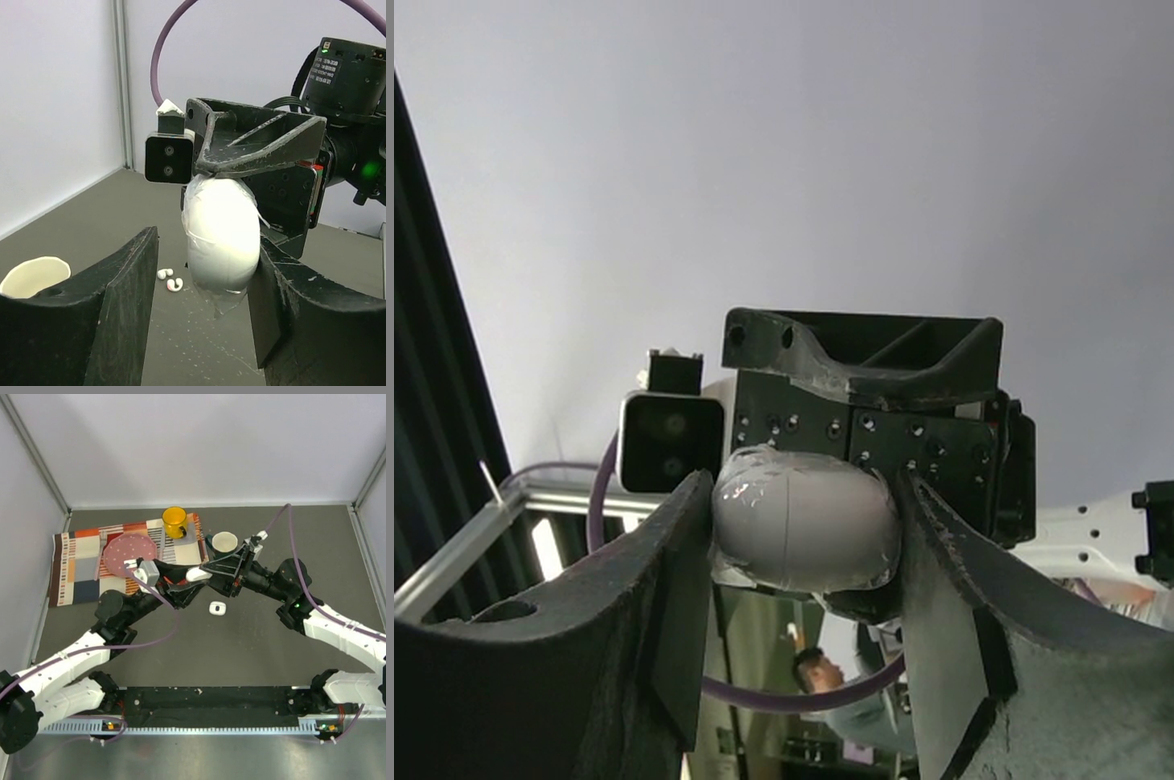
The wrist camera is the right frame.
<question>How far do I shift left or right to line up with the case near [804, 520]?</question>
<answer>Left by 0.001 metres</answer>
